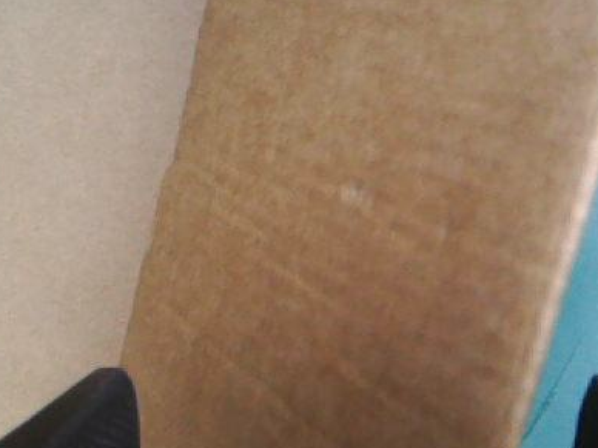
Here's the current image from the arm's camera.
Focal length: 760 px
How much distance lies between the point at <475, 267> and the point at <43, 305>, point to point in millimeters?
I'd say 158 mm.
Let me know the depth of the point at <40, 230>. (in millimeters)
It's 220 mm away.
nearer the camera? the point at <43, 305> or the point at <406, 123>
The point at <406, 123> is in front.
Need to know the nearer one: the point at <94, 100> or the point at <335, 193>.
Closer: the point at <335, 193>
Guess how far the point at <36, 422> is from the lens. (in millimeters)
The depth is 101 mm.
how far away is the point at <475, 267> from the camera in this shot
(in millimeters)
Maybe 98 mm.
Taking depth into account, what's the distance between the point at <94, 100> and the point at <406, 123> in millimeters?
About 127 mm apart.
